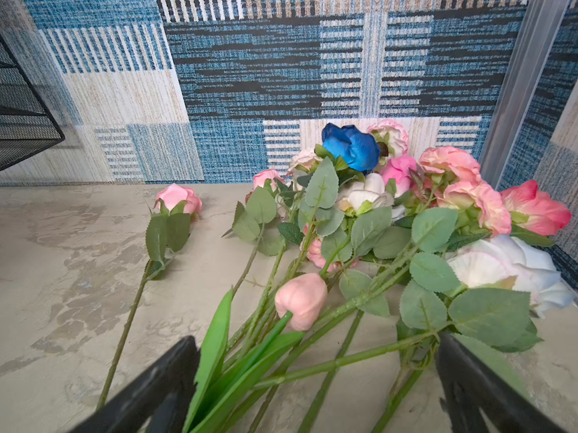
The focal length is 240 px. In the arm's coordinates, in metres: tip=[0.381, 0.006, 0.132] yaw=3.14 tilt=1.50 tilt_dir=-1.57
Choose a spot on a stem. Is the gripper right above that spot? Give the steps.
Stem: pixel (313, 412)
Going straight down, the gripper lands: below the image
Gap right in the image ≈ -0.005 m
Gap up in the image ≈ 0.027 m
Image right, in the arm's axes = (cos(yaw), sin(yaw)) = (cos(3.14), sin(3.14)) = (-1.000, 0.002)
Image up, in the arm's axes = (-sin(yaw), cos(yaw)) = (-0.002, -1.000)
Move = gap right · image right + gap up · image up = -0.005 · (-1.000, 0.002) + 0.027 · (-0.002, -1.000) = (0.005, -0.027) m
Target = tip + move = (0.381, 0.006) + (0.005, -0.027) = (0.386, -0.021) m
Length of the move = √(0.005² + (-0.027)²) = 0.027 m
Lined up (within 0.02 m)? 0.027 ≥ 0.02, so no
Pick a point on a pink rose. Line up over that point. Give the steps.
Pink rose: pixel (549, 214)
Going straight down, the gripper lands: below the image
Gap right in the image ≈ 0.279 m
Gap up in the image ≈ 0.191 m
Image right, in the arm's axes = (cos(yaw), sin(yaw)) = (cos(3.14), sin(3.14)) = (-1.000, 0.002)
Image up, in the arm's axes = (-sin(yaw), cos(yaw)) = (-0.002, -1.000)
Move = gap right · image right + gap up · image up = 0.279 · (-1.000, 0.002) + 0.191 · (-0.002, -1.000) = (-0.279, -0.190) m
Target = tip + move = (0.381, 0.006) + (-0.279, -0.190) = (0.102, -0.184) m
Length of the move = √((-0.279)² + (-0.190)²) = 0.338 m
Lined up already (within 0.02 m)? 0.338 ≥ 0.02, so no
